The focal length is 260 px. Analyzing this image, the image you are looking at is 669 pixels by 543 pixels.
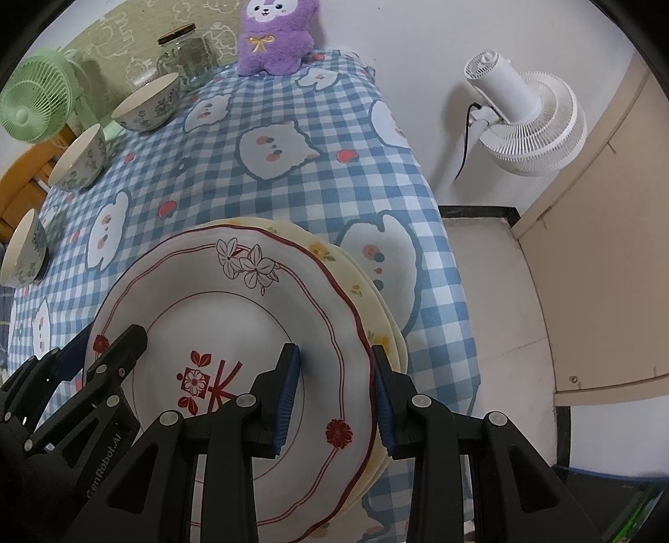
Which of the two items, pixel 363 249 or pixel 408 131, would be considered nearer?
pixel 363 249

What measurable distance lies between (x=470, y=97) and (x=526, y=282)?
890 mm

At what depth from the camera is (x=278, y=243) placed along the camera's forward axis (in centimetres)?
12.3

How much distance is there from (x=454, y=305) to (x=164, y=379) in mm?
211

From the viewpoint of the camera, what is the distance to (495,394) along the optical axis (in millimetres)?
829

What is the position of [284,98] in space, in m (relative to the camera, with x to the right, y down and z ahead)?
(-0.068, -0.265, 0.286)

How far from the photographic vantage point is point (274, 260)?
0.403ft

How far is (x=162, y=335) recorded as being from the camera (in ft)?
0.446

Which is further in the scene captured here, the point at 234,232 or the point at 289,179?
the point at 289,179

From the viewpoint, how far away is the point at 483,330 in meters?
0.918

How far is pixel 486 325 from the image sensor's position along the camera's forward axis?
3.031 feet

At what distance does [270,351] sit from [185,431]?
0.227 feet

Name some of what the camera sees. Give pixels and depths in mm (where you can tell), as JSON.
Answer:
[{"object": "white plate", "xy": [216, 326], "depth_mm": 137}, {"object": "pale yellow plate", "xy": [356, 275], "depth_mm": 149}, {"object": "white floor fan", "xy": [526, 117]}]

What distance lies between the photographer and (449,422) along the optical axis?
64mm

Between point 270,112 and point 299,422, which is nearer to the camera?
point 299,422

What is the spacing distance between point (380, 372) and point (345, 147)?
23.4 cm

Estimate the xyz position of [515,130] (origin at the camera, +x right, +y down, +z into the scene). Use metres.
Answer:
(0.374, -0.321, 0.353)

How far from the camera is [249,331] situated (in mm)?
135
